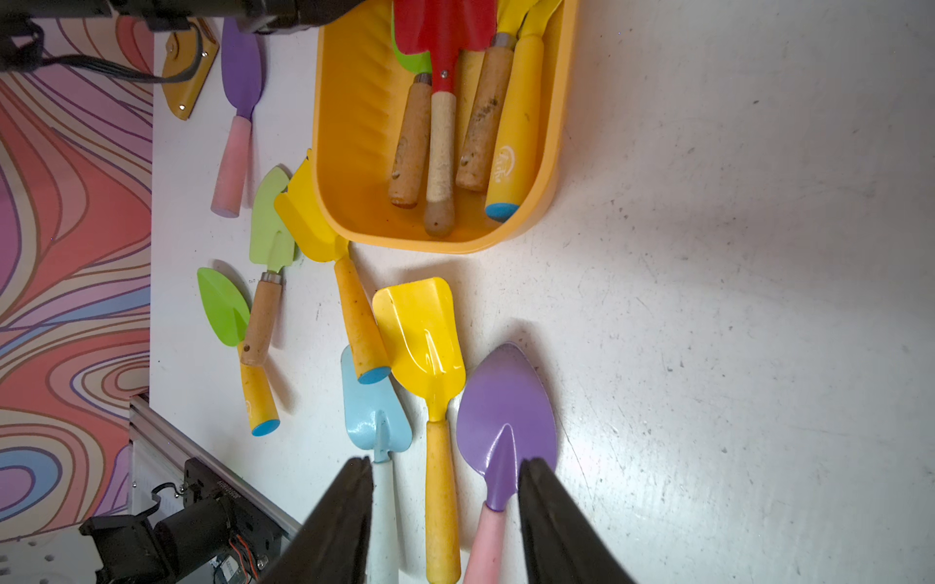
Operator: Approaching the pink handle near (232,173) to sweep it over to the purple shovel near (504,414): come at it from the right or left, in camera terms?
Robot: left
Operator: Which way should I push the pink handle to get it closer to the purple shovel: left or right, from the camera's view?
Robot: right
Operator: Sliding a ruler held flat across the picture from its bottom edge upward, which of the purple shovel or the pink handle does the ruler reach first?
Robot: the purple shovel
